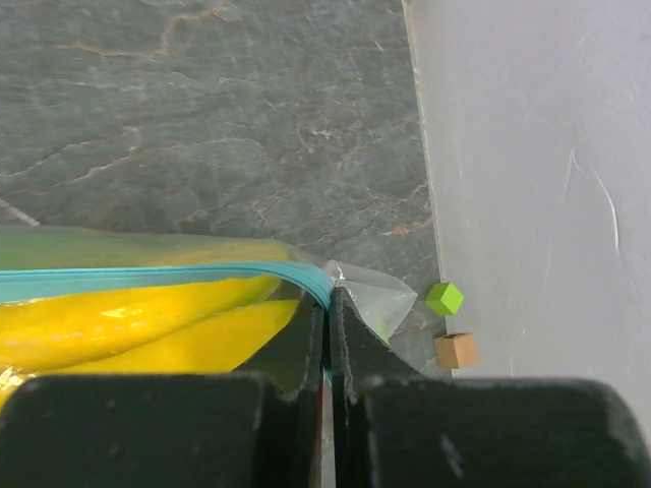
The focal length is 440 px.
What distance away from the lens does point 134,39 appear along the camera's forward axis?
35.6cm

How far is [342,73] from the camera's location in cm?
45.3

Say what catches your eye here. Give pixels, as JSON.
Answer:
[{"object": "zipper", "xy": [107, 277]}]

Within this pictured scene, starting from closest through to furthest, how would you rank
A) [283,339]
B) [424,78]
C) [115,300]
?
[283,339]
[115,300]
[424,78]

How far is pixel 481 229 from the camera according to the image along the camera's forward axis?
1.556 feet

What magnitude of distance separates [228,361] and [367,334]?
75mm

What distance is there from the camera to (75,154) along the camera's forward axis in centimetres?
32.1

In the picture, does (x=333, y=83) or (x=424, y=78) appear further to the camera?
(x=424, y=78)

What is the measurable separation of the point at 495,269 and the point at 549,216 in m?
0.08

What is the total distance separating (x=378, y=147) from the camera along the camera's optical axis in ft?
1.51

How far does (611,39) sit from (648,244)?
0.566ft

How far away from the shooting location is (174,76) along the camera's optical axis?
1.200ft

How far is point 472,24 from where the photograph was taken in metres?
0.48

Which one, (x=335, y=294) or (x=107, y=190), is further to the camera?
(x=107, y=190)

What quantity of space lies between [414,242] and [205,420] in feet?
1.45

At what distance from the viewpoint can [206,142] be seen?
0.37 metres

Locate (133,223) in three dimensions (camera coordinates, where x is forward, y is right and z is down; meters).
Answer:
(0.332, -0.144, -0.016)

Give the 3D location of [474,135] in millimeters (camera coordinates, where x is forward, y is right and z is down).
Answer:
(482, 165, -119)
